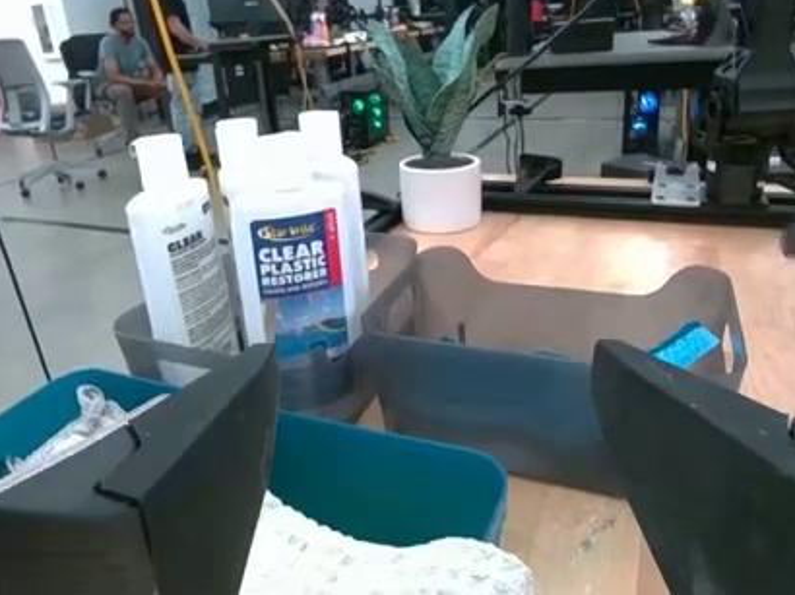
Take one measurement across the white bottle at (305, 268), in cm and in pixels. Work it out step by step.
True size ≈ 6.1 cm
Edge pixels: (236, 278), (344, 264)
Size in pixels = √((344 - 236)² + (278 - 264)²) = 109 px
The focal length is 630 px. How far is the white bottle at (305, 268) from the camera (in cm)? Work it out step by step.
Distance = focal length · true size / size in pixels = 630 · 6.1 / 109 = 35.3 cm
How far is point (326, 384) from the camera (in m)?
0.374
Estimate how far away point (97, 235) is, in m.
3.554
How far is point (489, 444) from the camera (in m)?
0.337
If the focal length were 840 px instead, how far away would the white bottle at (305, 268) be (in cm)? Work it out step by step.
Distance = focal length · true size / size in pixels = 840 · 6.1 / 109 = 47.0 cm
